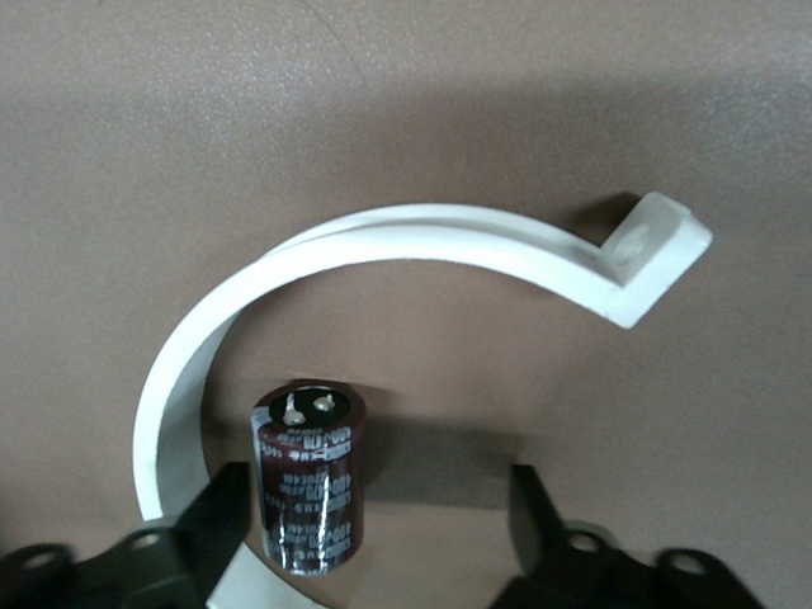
sideways and up-down end effector shift to the dark brown electrolytic capacitor at pixel 311,476 ... left by 14 mm / up by 24 mm
